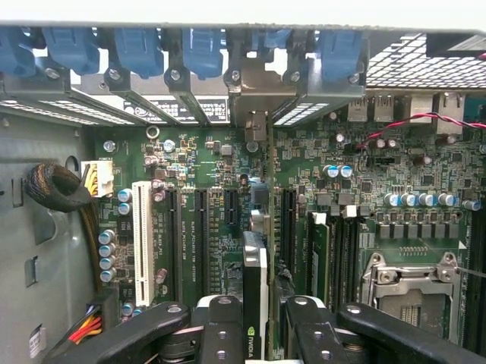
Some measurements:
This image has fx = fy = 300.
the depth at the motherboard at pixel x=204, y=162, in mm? 212 millimetres or so.
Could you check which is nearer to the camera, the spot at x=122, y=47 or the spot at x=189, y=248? The spot at x=122, y=47 is in front.
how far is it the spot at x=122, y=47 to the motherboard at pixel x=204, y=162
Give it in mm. About 129 millimetres apart.
